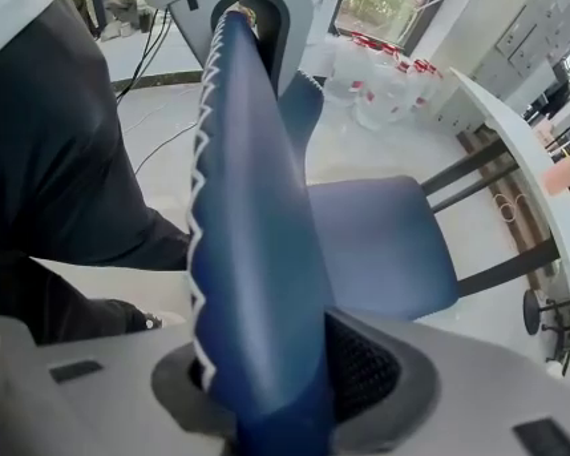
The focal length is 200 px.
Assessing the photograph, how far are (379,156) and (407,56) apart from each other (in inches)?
53.52

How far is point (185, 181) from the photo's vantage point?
88.9cm

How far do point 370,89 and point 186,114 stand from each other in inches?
47.63

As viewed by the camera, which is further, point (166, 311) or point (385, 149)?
point (385, 149)

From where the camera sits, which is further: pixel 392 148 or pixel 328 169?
pixel 392 148

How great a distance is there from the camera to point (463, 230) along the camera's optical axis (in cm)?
110.8

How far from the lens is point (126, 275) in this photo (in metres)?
0.71

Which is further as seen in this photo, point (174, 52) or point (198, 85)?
point (198, 85)

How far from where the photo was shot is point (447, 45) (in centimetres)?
95.2

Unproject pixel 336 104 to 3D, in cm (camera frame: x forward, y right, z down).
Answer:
(134.0, 39.7, -95.3)

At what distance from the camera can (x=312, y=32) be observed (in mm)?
780

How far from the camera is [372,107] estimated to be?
1150mm

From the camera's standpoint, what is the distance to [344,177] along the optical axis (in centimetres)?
108.5

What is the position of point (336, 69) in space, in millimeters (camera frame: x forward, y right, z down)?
(1118, 355, -1100)

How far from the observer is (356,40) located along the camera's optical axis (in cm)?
94.2

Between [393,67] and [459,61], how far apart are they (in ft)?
2.39

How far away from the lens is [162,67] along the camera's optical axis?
97.6 cm

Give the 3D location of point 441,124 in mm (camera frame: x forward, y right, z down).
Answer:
(1409, 1470, -944)

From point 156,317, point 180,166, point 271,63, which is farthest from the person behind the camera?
point 180,166

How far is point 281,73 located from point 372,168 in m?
1.19

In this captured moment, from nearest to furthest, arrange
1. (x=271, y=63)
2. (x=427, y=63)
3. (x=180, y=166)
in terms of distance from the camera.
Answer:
1. (x=271, y=63)
2. (x=180, y=166)
3. (x=427, y=63)

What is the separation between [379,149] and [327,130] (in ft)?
1.29

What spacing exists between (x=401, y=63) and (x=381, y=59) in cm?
15.3
